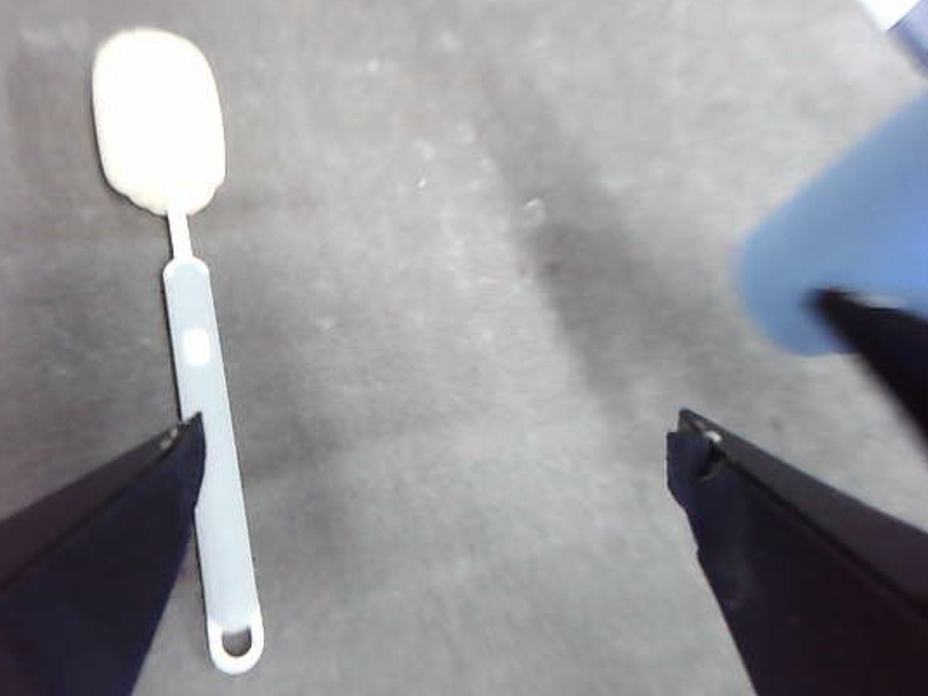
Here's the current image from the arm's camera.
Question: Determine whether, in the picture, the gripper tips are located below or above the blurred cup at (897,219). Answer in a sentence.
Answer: The gripper tips appear below the blurred cup at (897,219) in the picture.

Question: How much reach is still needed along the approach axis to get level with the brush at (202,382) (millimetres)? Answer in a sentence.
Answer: The axial distance from the jaws to the brush at (202,382) is 176 millimetres.

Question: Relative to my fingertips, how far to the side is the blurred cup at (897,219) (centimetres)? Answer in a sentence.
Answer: The lateral move that lines the hand up with the blurred cup at (897,219) is 12 centimetres to the right.

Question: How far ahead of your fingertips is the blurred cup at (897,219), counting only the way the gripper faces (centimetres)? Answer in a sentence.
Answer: Measured along the approach axis, the fingertips are short of the blurred cup at (897,219) by 9 centimetres.

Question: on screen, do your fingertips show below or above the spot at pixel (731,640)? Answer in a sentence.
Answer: In the 2D image, the fingertips are above the spot at pixel (731,640).

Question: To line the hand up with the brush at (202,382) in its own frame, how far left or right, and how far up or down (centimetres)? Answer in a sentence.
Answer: It's 10 centimetres to the left and 8 centimetres down in the gripper's frame.

